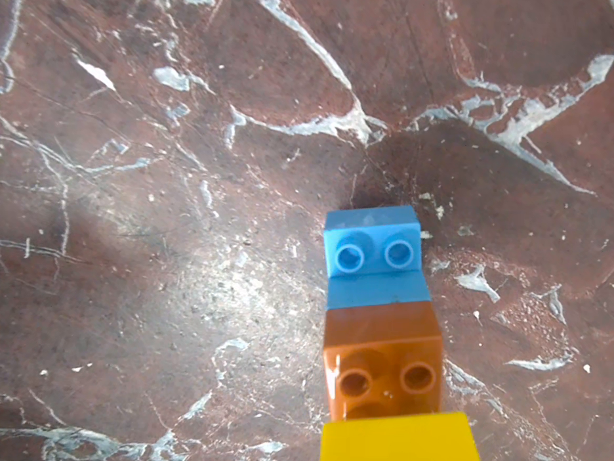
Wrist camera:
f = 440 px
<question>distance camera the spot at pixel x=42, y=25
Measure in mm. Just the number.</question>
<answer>191</answer>
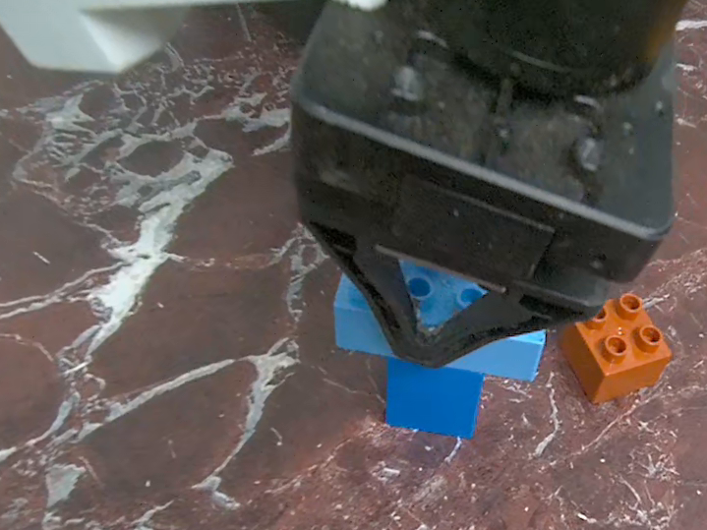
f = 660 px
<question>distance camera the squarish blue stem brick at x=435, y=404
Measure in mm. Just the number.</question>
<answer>225</answer>
